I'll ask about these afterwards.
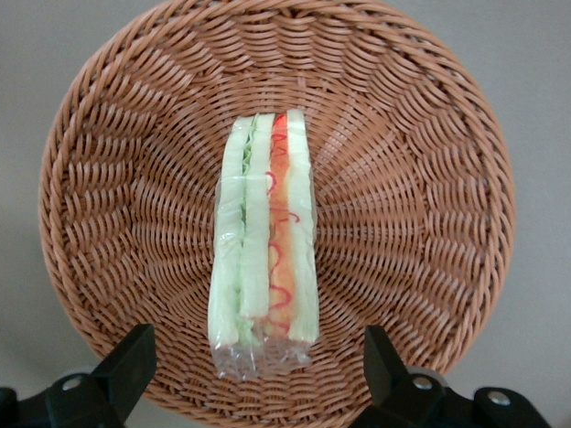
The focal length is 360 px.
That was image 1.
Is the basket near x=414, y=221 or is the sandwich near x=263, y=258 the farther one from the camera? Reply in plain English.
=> The basket is deeper.
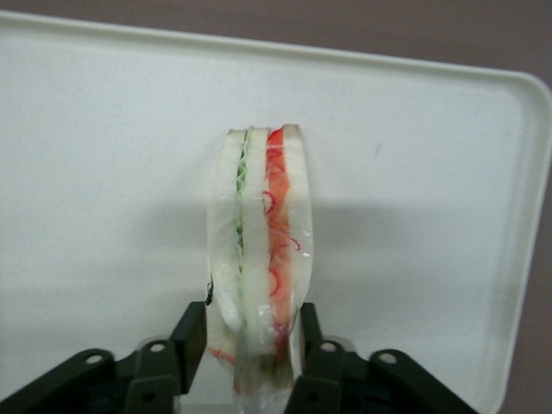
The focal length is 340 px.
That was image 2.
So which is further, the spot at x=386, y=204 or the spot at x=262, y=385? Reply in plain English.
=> The spot at x=386, y=204 is farther.
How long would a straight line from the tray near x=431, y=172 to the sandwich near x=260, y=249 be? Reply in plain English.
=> Around 5.6 inches.
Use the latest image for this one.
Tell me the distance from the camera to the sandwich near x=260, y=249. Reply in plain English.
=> That's 6.2 inches.
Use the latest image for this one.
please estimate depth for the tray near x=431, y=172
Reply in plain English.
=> It's roughly 9.0 inches from the lens.
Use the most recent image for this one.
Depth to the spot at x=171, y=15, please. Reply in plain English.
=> Somewhere near 8.0 inches.
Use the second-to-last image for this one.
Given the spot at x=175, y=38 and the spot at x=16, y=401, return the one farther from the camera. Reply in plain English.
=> The spot at x=175, y=38.
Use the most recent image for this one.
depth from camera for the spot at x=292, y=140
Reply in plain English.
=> I'd say 7.3 inches.
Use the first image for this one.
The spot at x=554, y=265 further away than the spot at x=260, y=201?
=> Yes
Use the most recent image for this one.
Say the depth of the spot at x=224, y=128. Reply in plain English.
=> I'd estimate 8.4 inches.
